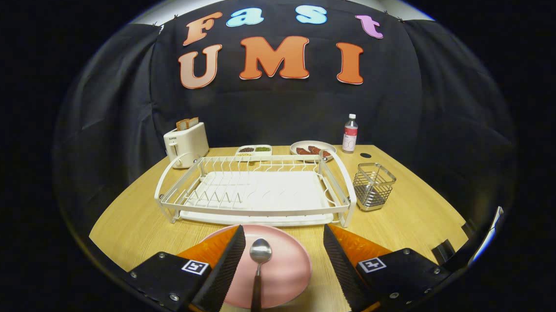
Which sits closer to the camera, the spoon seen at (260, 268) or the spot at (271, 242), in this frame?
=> The spoon seen at (260, 268)
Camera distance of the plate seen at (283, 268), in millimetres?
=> 194 millimetres
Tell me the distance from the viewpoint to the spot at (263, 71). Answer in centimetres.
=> 67.3 centimetres
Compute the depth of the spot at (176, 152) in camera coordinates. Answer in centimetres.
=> 50.2 centimetres
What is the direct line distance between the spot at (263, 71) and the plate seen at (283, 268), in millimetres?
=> 838 millimetres
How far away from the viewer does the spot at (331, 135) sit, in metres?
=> 0.816 metres
